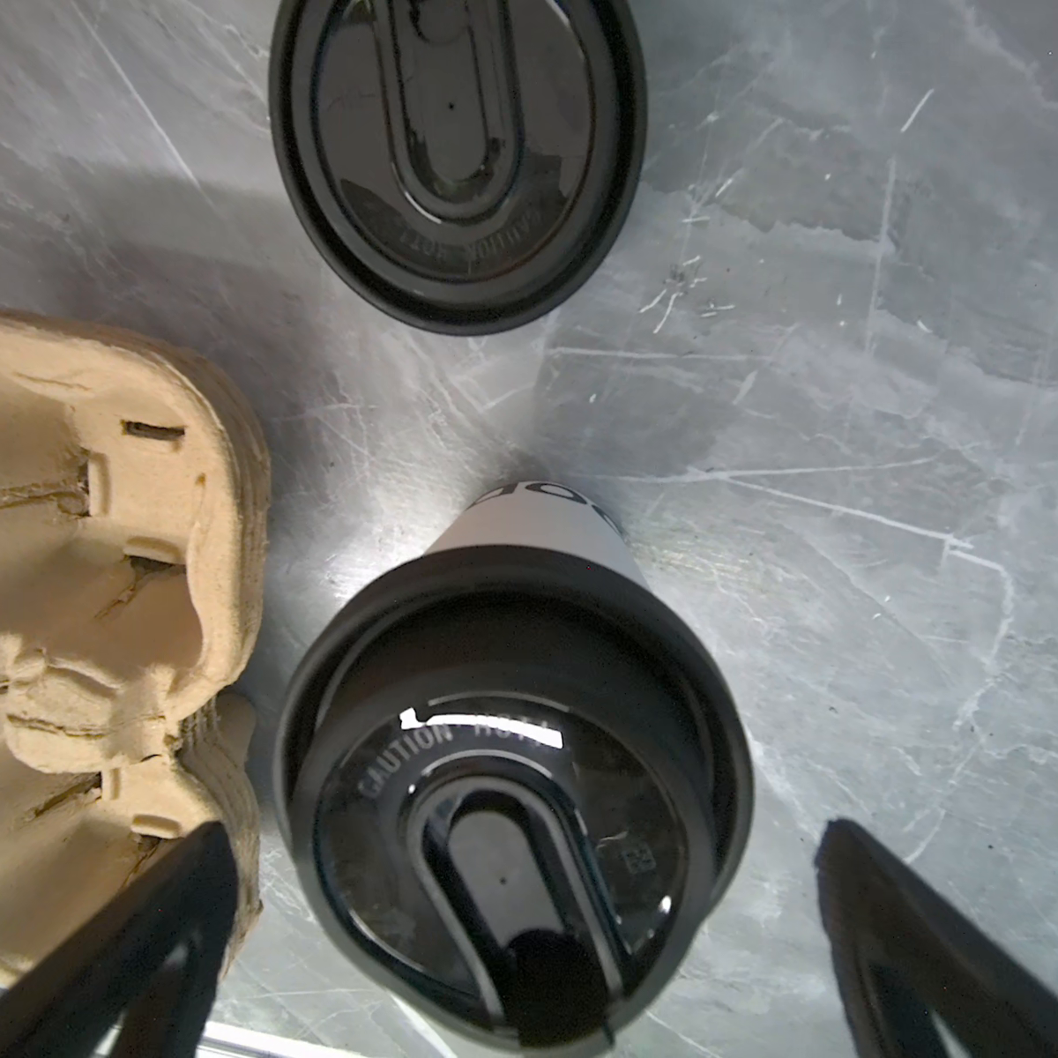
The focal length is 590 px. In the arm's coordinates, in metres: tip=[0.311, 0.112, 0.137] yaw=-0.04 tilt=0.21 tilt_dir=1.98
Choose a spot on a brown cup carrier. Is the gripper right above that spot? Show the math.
Brown cup carrier: pixel (65, 457)
Spot straight below the gripper: (518, 851)
Gap right in the image: about -0.158 m
Gap up in the image: about 0.038 m
Image right, in the arm's axes = (cos(yaw), sin(yaw)) = (cos(-0.04), sin(-0.04)) = (0.999, -0.040)
Image up, in the arm's axes = (-sin(yaw), cos(yaw)) = (0.040, 0.999)
Move = gap right * image right + gap up * image up = -0.158 * (0.999, -0.040) + 0.038 * (0.040, 0.999) = (-0.156, 0.044) m
New position = tip + move = (0.311, 0.112) + (-0.156, 0.044) = (0.155, 0.156) m
Distance to move = sqrt((-0.156)^2 + 0.044^2) = 0.162 m
Lined up (within 0.02 m)? 0.162 >= 0.02, so no
